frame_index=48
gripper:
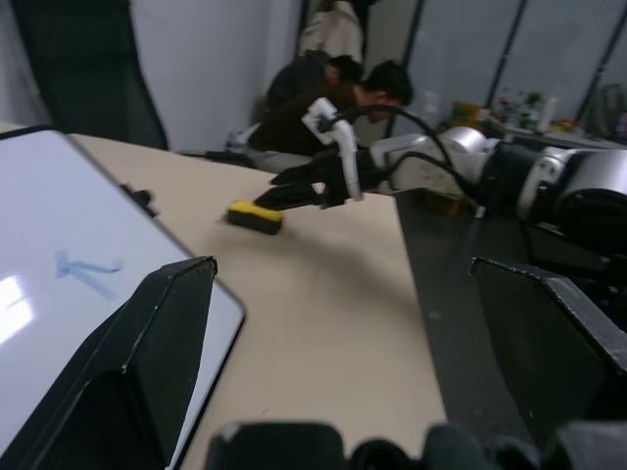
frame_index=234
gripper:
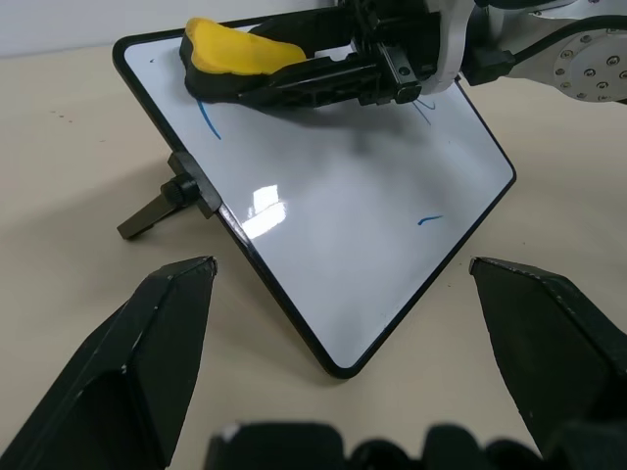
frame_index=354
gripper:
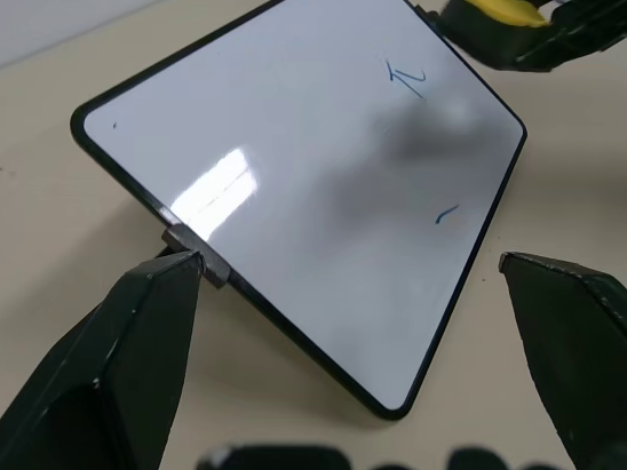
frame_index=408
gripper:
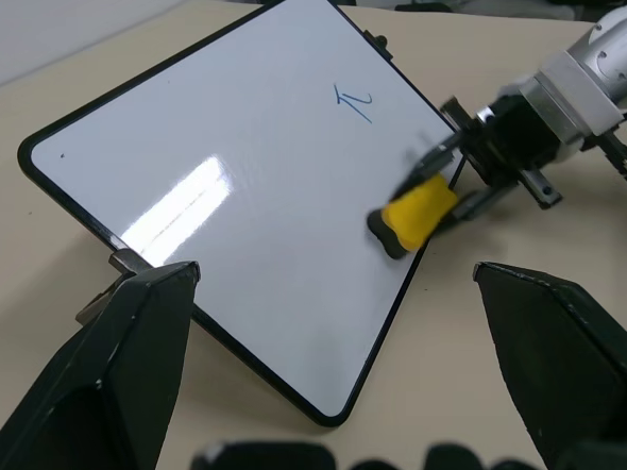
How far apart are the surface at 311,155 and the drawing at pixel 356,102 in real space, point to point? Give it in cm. About 7.1 cm.
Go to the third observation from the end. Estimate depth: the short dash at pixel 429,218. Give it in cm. Maybe 26.1 cm.
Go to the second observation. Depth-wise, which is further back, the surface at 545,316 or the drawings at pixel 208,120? I'd go with the drawings at pixel 208,120.
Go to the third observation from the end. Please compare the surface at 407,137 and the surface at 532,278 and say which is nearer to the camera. The surface at 532,278, it seems.
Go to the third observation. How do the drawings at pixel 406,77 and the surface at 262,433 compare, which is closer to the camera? Looks like the surface at 262,433.
